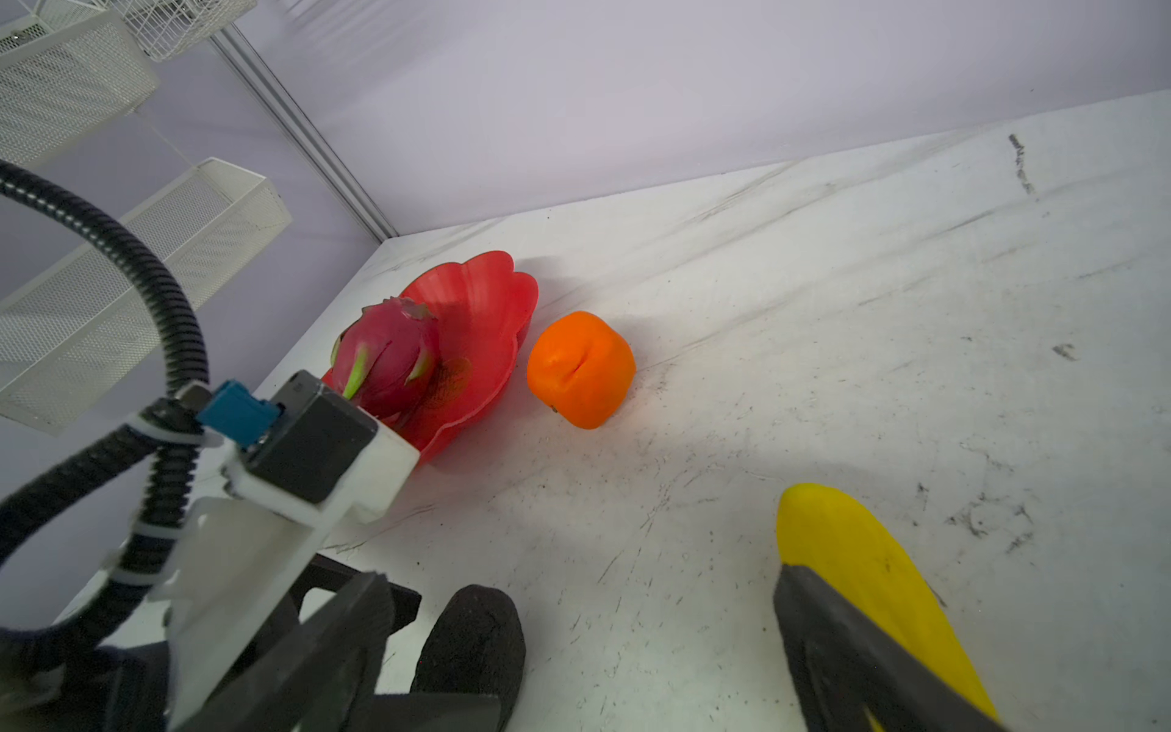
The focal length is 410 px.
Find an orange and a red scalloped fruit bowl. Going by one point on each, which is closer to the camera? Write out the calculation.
Orange: at (580, 368), depth ≈ 26.7 cm
Red scalloped fruit bowl: at (488, 297), depth ≈ 44.2 cm
Compare the depths: 26.7 < 44.2
Closer: orange
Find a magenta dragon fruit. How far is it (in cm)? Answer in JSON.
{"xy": [386, 354], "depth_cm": 36.4}
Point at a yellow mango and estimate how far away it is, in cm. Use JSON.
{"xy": [855, 557], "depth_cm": 15.5}
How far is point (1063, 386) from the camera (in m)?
0.205
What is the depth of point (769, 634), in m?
0.194
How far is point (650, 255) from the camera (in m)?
0.409
